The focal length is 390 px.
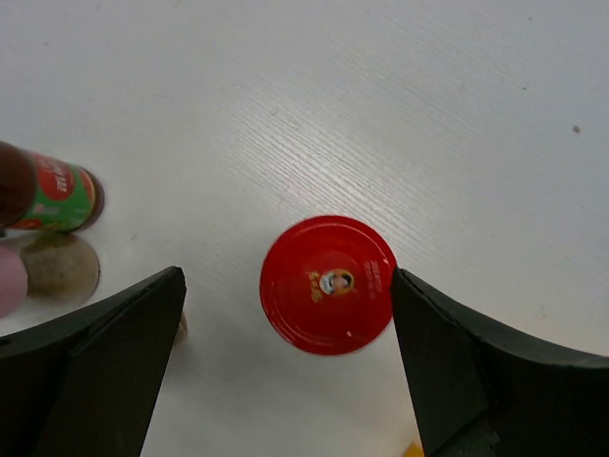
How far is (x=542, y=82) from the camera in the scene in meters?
0.317

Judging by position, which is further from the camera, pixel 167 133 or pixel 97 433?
pixel 167 133

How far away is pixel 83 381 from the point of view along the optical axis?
0.266 feet

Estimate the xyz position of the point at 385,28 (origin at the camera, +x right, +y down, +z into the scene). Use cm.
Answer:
(6.6, -16.4, 31.4)

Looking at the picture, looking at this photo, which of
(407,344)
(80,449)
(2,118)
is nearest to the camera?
(80,449)

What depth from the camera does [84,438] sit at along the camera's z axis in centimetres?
8.2

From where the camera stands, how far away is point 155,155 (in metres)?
0.308

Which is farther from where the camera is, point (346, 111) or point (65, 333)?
point (346, 111)

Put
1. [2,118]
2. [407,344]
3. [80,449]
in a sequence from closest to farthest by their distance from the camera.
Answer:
1. [80,449]
2. [407,344]
3. [2,118]

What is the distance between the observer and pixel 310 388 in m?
0.307

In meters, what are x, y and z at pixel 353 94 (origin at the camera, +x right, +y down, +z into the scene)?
(0.039, -0.108, 0.313)

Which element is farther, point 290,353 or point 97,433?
point 290,353

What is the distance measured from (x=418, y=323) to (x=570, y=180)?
283 millimetres

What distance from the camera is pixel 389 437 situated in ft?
1.011

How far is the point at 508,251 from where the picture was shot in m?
0.314

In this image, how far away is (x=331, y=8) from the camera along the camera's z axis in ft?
1.028

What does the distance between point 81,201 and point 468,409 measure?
0.920 feet

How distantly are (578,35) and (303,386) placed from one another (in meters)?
0.367

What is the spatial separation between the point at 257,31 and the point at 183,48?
62 mm

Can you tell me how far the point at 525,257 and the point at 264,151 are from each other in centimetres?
23.1

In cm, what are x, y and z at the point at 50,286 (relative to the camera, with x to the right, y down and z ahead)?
(-17.8, 4.1, 26.5)

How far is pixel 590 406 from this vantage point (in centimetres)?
5.1
